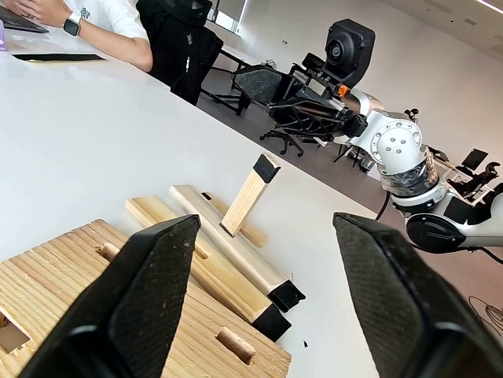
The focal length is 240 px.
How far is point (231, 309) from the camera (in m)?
0.25
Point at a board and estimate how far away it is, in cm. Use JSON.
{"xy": [47, 287], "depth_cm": 18.1}
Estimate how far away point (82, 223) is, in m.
0.27
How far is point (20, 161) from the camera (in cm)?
29.7
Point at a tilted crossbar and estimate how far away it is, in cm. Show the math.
Pixel: (247, 198)
Opposite edges: (240, 189), (257, 201)
Apparent size = sqrt((257 - 240)**2 + (201 - 189)**2) = 21 px
Actual size ~ 2.6 cm
Depth = focal length * actual size / apparent size = 240 * 2.6 / 21 = 29.7 cm
